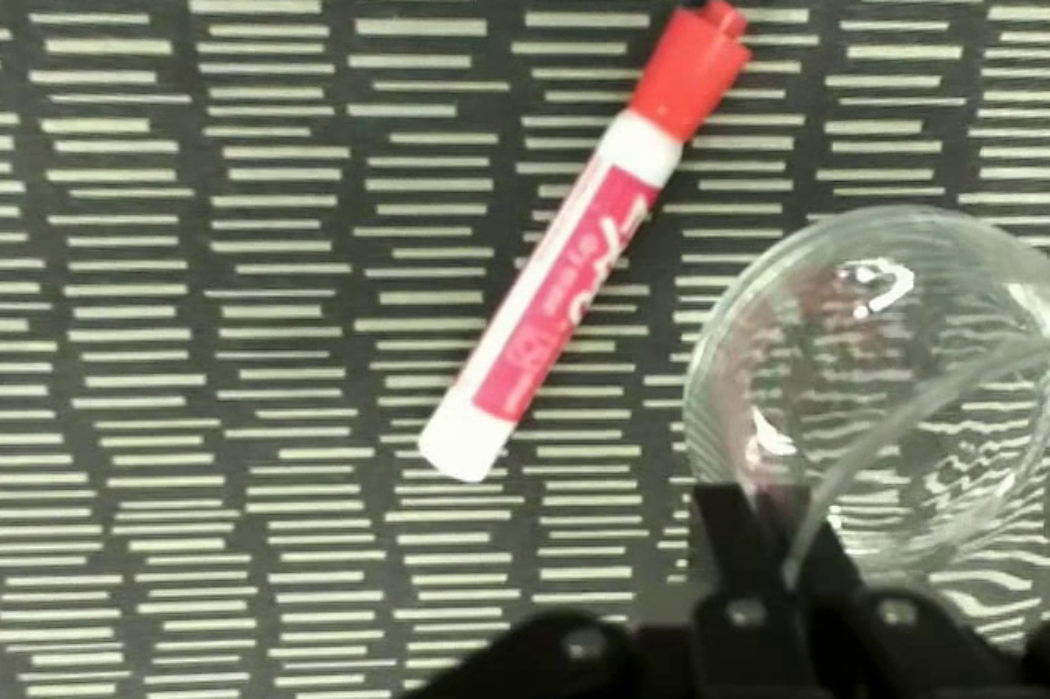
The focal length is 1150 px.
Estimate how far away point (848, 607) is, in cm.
13.1
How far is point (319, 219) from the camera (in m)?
0.263
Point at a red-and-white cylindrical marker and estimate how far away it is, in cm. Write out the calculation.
Position in the image: (701, 57)
Edges: (446, 475), (729, 5)
Span in the image = √((729 − 446)² + (475 − 5)²) = 549 px
Real span ≈ 12.1 cm
Depth = focal length × real span / span in the image = 1150 × 12.1 / 549 = 25.3 cm
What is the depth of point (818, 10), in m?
0.253
